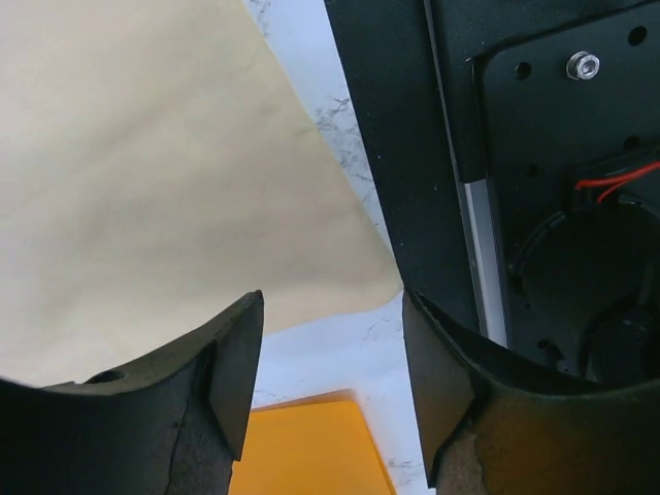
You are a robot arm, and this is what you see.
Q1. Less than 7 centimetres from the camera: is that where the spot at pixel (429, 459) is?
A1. no

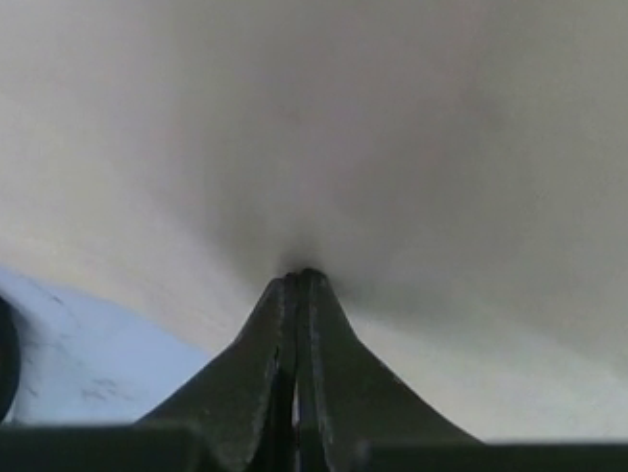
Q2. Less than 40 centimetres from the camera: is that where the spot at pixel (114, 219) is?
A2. yes

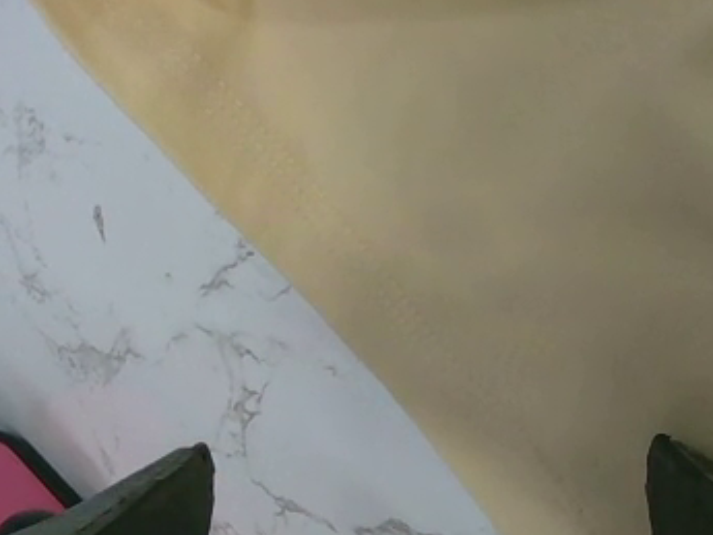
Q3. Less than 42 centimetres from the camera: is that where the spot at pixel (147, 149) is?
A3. yes

